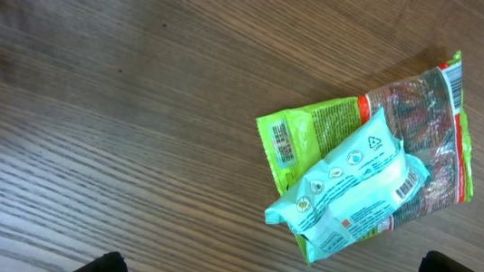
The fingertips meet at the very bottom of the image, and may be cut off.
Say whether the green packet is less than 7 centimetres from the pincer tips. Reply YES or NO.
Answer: NO
